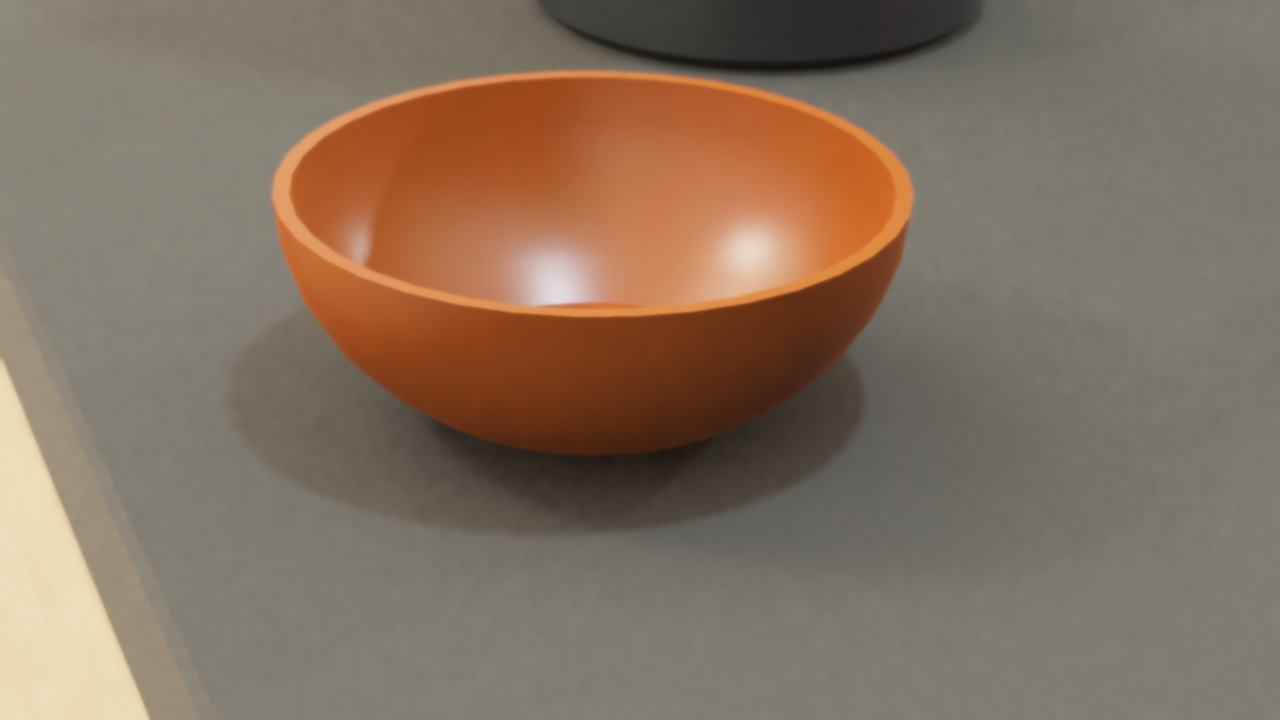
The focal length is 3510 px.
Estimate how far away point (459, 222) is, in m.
0.675
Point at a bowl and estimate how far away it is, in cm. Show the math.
Position in the image: (592, 237)
Edges: (287, 263), (899, 263)
Apparent size = 899 - 287 = 612 px
Actual size ≈ 10.7 cm
Depth = focal length × actual size / apparent size = 3510 × 10.7 / 612 = 61.4 cm
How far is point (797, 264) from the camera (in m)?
0.663
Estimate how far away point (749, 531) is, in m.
0.601
